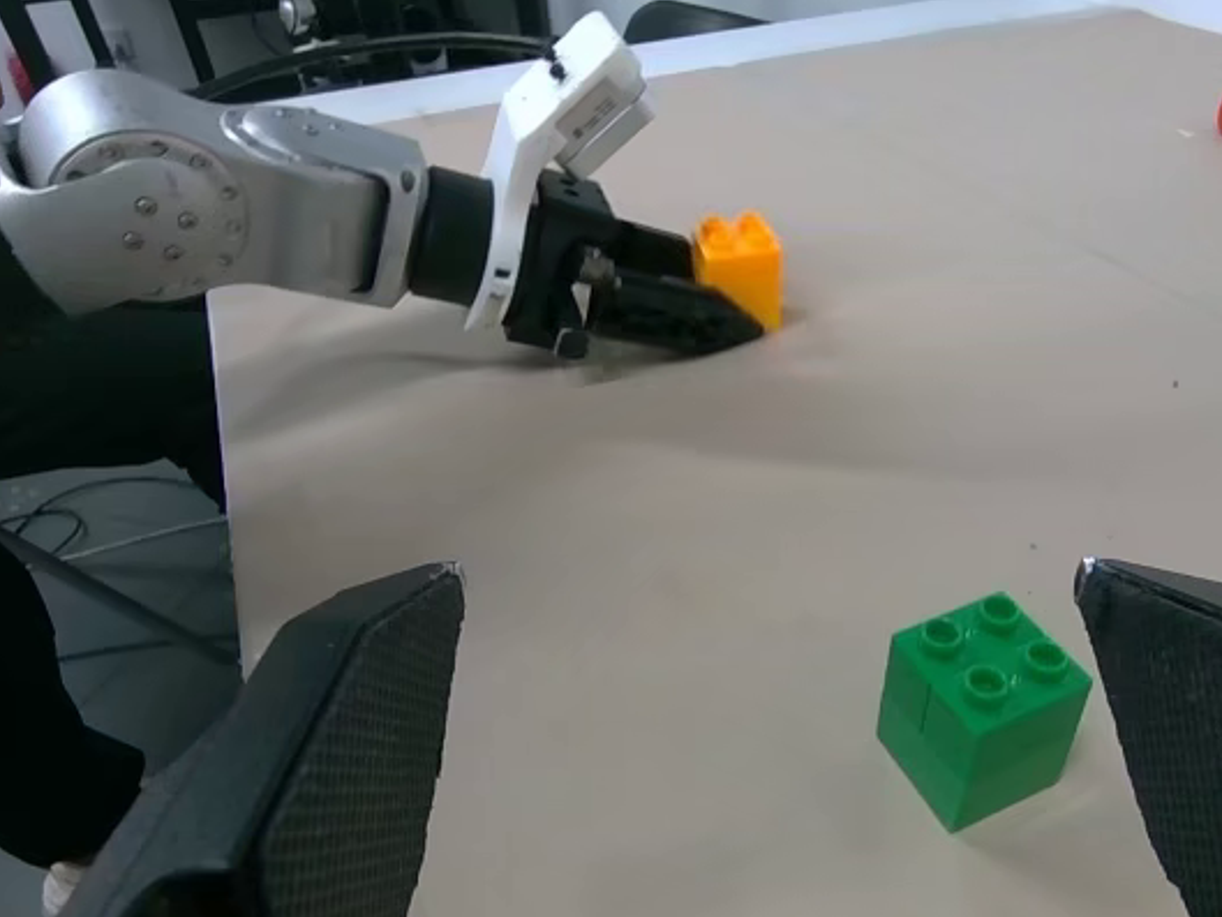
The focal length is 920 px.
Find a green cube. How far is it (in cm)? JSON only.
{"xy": [985, 696], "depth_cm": 18.4}
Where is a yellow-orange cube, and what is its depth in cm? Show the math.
Pixel: (738, 255)
Edge pixels: (696, 272), (781, 272)
Span in pixels = 781 - 696 = 85 px
Actual span ≈ 3.4 cm
Distance = focal length · actual span / span in pixels = 920 · 3.4 / 85 = 36.8 cm
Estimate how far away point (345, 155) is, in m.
0.296
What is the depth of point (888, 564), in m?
0.269
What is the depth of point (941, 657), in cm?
19.6
